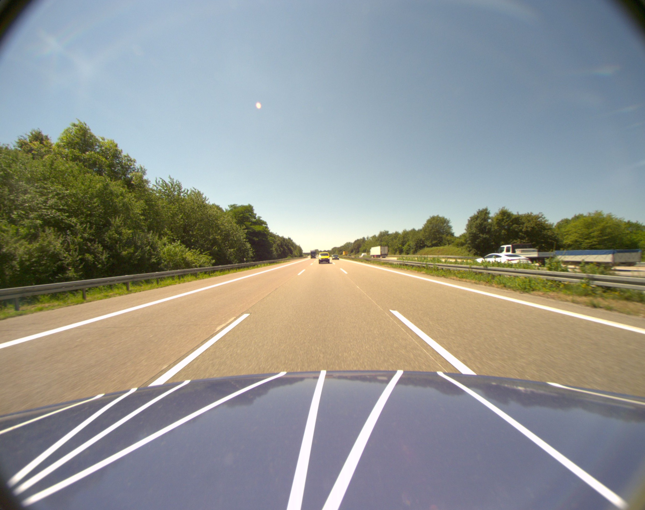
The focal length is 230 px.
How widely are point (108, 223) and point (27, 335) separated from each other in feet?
51.6

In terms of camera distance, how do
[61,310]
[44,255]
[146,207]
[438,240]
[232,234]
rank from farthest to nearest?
[438,240] → [232,234] → [146,207] → [44,255] → [61,310]

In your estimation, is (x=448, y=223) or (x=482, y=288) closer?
(x=482, y=288)

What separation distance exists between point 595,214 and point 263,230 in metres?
66.4

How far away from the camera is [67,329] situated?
18.5ft

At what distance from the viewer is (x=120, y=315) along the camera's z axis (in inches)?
268

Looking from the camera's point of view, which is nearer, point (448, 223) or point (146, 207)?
point (146, 207)

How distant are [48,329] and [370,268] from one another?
2148 centimetres

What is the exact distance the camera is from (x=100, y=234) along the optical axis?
57.2 feet

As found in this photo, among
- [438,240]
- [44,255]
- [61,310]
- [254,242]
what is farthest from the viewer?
[438,240]

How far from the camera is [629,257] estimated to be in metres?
14.6

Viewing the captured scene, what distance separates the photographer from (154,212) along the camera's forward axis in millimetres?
24915

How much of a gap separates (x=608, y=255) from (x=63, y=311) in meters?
29.6

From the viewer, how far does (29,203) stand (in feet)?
42.0

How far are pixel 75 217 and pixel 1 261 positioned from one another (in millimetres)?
8214

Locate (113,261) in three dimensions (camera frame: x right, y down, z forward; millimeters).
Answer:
(-14171, 250, 15234)

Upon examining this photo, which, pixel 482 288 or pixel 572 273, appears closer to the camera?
pixel 572 273

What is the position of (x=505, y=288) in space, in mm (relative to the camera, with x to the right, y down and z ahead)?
(7227, 1232, 8991)

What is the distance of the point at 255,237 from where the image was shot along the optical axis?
4801 cm

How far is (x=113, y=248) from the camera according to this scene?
1627cm

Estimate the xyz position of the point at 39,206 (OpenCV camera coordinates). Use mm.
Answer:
(-16340, -2959, 13041)

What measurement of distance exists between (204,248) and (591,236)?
6889 cm

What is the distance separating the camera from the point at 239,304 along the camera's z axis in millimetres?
7991
